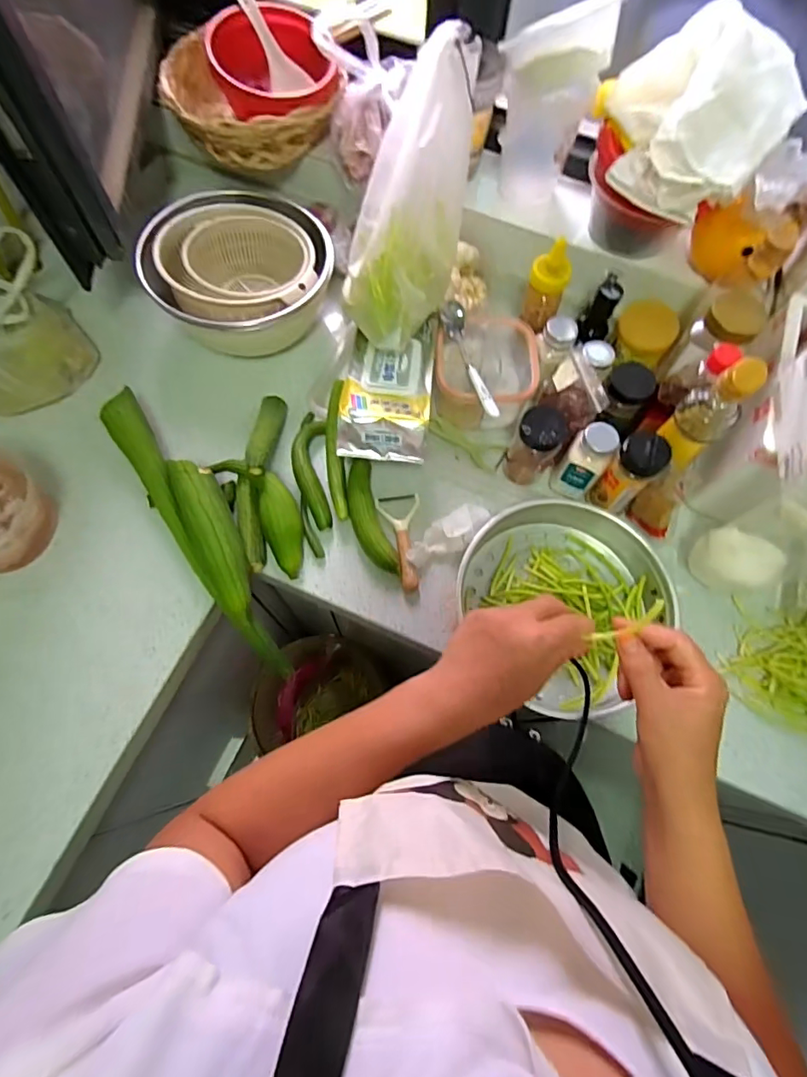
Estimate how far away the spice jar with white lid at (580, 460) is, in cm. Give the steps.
Endpoints: (610, 425), (561, 495)
Actual size: about 11.3 cm
Apparent size = sqrt((610 - 561)^2 + (495 - 425)^2) = 85 px
Focal length: about 510 px
Distance = focal length * actual size / apparent size = 510 * 11.3 / 85 = 67.8 cm
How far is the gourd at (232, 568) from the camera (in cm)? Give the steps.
Endpoints: (187, 460), (263, 658)
Actual size: about 25.7 cm
Apparent size = sqrt((263 - 187)^2 + (658 - 460)^2) = 212 px
Distance = focal length * actual size / apparent size = 510 * 25.7 / 212 = 61.8 cm
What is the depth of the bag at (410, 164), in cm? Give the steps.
Endpoints: (448, 20), (383, 347)
Actual size: about 40.8 cm
Apparent size = sqrt((448 - 383)^2 + (347 - 20)^2) = 333 px
Distance = focal length * actual size / apparent size = 510 * 40.8 / 333 = 62.5 cm
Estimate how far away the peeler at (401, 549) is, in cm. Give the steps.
Endpoints: (376, 500), (411, 595)
Actual size: about 13.3 cm
Apparent size = sqrt((411 - 376)^2 + (595 - 500)^2) = 101 px
Distance = focal length * actual size / apparent size = 510 * 13.3 / 101 = 67.2 cm
